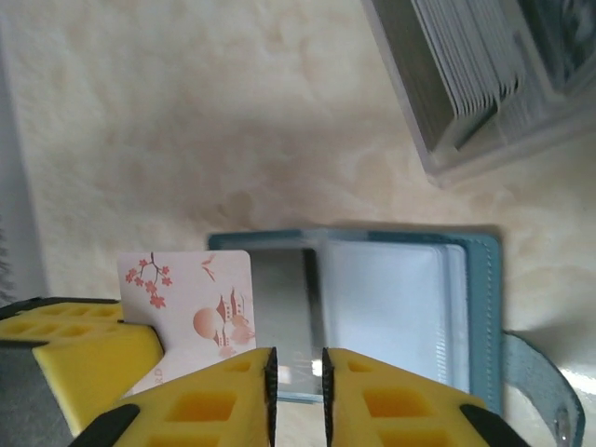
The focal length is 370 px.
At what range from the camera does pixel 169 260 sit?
0.140 m

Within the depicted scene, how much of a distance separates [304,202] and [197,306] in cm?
8.9

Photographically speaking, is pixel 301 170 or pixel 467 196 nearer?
pixel 467 196

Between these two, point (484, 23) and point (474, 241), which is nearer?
point (484, 23)

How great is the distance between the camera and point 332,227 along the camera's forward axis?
0.640ft

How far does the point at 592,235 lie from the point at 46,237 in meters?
0.664

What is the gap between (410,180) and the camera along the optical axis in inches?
6.38

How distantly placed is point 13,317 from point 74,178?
0.335 metres

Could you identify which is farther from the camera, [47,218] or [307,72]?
[47,218]

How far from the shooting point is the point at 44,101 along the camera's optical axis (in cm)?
46.3

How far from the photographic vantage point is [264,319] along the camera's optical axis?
0.216 m

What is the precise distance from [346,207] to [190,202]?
14.3cm

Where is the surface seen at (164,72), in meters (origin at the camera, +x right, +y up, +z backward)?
(-0.101, 0.117, -0.274)

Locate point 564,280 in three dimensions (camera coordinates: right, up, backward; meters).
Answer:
(0.096, -0.019, -0.130)

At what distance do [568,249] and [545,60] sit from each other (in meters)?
0.066

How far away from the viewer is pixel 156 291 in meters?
0.144

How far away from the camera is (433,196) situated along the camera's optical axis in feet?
0.514

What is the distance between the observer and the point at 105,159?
371 millimetres

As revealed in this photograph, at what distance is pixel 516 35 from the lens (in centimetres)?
8.5

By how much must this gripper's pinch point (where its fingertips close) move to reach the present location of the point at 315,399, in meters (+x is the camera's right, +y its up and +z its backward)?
(0.009, -0.066, -0.121)

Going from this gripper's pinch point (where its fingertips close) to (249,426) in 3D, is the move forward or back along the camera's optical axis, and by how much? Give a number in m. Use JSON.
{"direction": "back", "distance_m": 0.035}

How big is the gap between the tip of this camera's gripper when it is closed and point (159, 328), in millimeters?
77

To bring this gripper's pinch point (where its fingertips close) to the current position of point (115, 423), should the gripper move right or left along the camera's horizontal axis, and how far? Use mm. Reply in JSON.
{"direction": "left", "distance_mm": 30}

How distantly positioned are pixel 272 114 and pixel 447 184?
0.107 m

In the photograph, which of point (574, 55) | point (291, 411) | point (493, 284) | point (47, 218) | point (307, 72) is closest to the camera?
point (574, 55)

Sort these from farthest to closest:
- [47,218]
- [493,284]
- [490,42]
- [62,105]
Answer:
1. [47,218]
2. [62,105]
3. [493,284]
4. [490,42]

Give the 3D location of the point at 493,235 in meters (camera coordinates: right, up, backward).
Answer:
(0.077, -0.003, -0.143)
